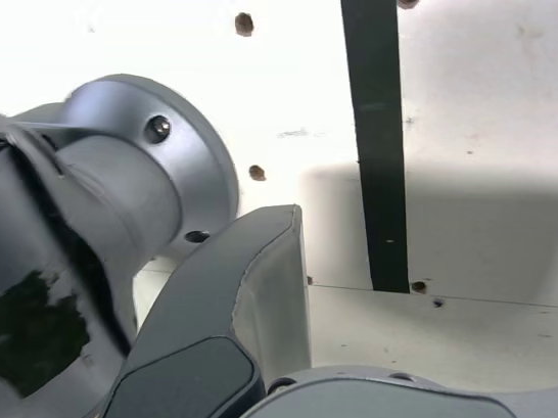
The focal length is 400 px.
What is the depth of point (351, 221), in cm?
20.0
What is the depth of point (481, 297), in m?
0.203
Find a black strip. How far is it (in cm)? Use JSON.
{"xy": [369, 19], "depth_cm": 14.5}
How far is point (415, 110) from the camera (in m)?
0.159
